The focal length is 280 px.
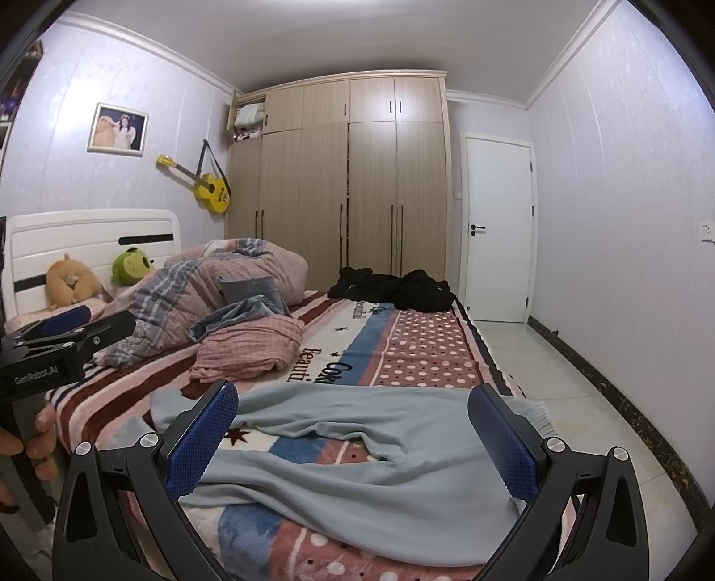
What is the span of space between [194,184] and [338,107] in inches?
58.02

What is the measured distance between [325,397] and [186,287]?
658mm

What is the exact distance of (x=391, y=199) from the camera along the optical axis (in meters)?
2.157

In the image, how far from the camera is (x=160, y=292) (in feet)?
2.541

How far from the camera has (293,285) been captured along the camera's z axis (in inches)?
50.27

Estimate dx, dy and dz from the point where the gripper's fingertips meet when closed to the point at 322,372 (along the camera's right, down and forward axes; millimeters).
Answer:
(-70, 128, 524)

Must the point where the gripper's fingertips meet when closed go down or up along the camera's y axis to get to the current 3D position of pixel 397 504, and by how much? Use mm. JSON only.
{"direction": "down", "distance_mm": 205}

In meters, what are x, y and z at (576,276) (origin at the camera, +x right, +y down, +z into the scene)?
(1.823, -0.229, 1.673)

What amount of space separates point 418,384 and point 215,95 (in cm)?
306.4

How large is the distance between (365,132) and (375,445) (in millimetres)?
2390

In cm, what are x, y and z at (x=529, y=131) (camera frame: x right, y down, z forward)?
(198.8, -193.3, 212.6)

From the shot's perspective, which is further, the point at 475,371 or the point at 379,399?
the point at 475,371

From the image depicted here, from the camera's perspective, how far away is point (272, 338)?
64.9 cm

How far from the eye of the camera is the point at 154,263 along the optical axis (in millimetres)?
1560

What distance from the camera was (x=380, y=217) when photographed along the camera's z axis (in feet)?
7.262

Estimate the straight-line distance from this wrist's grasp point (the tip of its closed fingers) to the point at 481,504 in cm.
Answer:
28.4

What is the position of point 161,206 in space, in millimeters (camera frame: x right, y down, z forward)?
(-1501, -777, 1706)

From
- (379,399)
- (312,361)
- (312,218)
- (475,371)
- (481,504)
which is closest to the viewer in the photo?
(481,504)

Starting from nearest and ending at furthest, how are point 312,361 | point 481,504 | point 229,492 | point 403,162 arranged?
point 481,504, point 229,492, point 312,361, point 403,162

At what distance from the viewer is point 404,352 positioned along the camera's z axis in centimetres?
75.8

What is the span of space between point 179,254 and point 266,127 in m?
1.780

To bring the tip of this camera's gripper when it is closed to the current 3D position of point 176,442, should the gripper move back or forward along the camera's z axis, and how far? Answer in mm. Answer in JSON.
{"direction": "back", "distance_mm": 59}

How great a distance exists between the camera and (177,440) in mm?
71

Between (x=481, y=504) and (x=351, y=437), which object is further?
(x=351, y=437)

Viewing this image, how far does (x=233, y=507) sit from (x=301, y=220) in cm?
234.0

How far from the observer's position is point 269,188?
234.6cm

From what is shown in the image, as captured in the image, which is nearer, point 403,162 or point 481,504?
point 481,504
